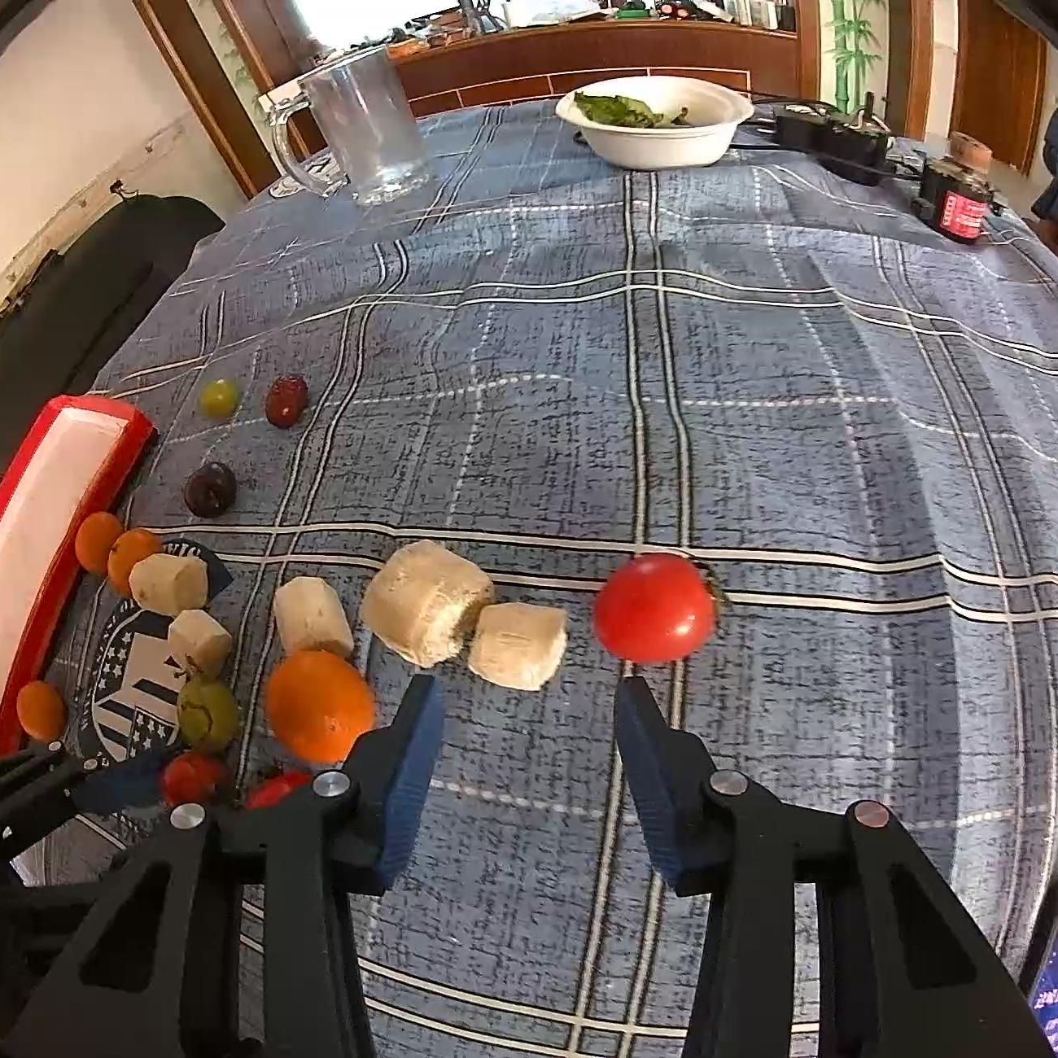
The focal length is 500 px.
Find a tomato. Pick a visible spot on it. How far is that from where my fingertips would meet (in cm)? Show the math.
Where the fingertips would meet: pixel (529, 697), depth ~ 12.9 cm
Tomato: pixel (655, 611), depth ~ 13.1 cm
Ahead = object depth - fingertip depth = 13.1 - 12.9 = 0.2 cm
Right of the fingertips ~ 3.4 cm
Down from the fingertips ~ -2.3 cm
Straight-line distance = sqrt(ahead**2 + right**2 + down**2) = sqrt(0.2**2 + 3.4**2 + (-2.3)**2) = 4.1 cm
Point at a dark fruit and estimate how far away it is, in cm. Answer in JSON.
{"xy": [212, 490], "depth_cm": 20.4}
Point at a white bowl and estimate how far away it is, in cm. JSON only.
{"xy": [655, 155], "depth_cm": 26.1}
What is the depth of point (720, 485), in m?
0.166
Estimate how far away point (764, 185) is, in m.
0.233
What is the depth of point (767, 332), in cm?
19.0
